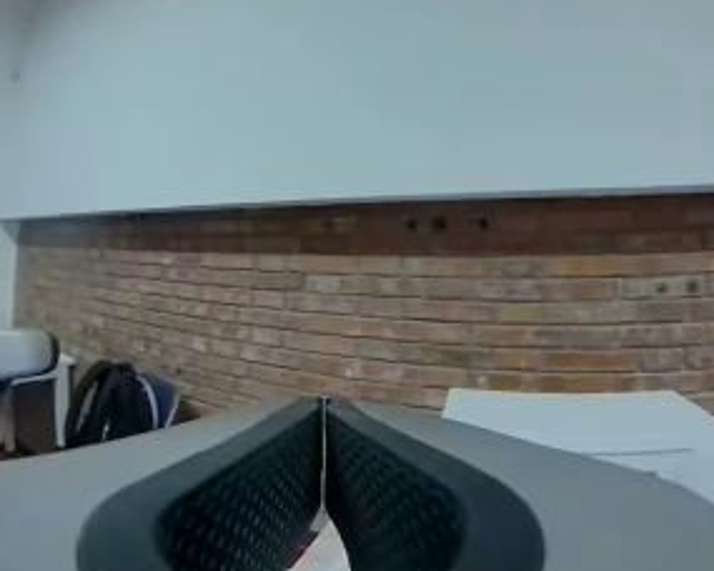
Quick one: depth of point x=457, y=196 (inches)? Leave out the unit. 34.5
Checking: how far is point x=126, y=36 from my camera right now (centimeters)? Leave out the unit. 124.4
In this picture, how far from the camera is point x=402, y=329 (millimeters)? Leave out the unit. 1047
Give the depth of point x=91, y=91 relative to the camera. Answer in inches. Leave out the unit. 51.4
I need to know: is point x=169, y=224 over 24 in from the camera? yes
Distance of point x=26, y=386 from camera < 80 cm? no
